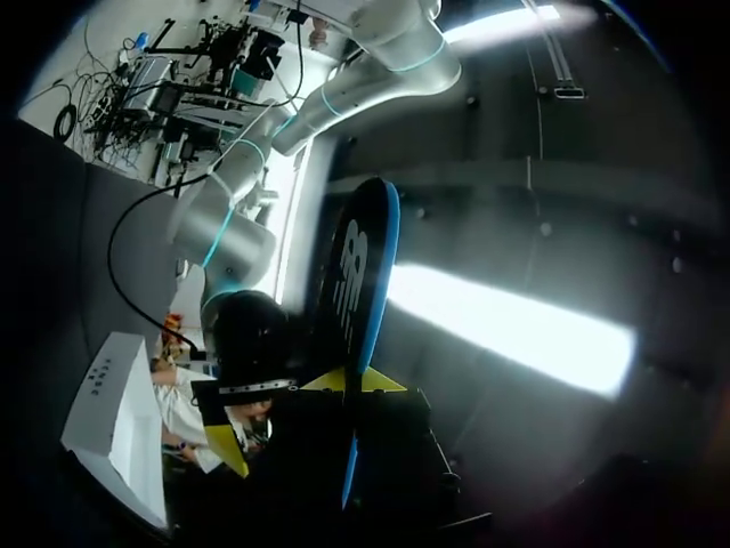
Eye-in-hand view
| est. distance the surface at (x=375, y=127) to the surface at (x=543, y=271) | 150.6 in |
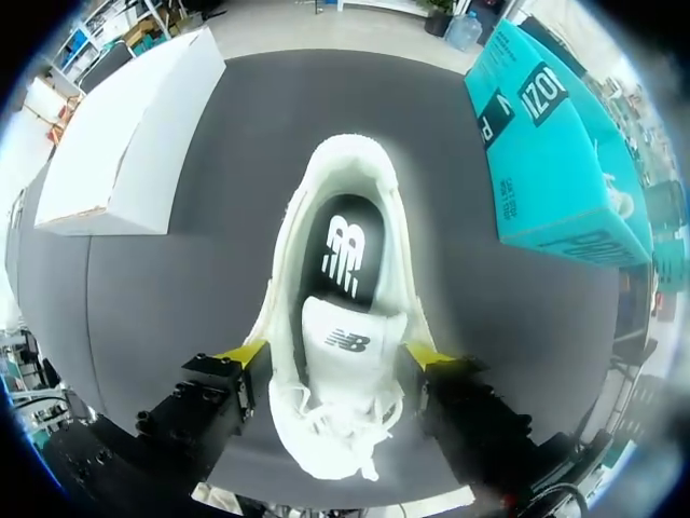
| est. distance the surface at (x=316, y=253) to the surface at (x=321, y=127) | 6.0 in |
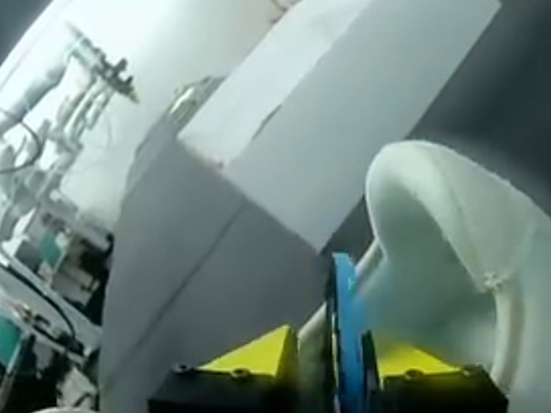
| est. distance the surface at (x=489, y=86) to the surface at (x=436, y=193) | 9.5 in |
